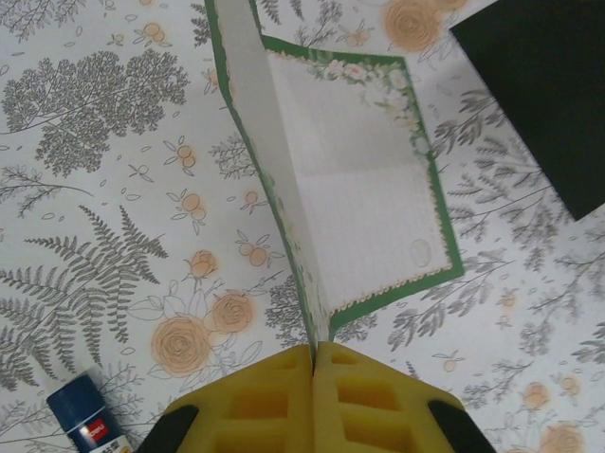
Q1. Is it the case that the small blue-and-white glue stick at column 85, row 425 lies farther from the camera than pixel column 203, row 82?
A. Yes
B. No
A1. B. No

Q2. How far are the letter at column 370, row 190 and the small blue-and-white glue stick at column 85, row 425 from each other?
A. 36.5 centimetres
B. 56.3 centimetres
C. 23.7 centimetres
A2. C. 23.7 centimetres

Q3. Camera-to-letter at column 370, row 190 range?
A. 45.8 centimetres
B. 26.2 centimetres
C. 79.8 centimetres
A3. B. 26.2 centimetres

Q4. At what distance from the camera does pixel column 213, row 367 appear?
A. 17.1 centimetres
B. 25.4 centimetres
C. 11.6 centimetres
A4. B. 25.4 centimetres

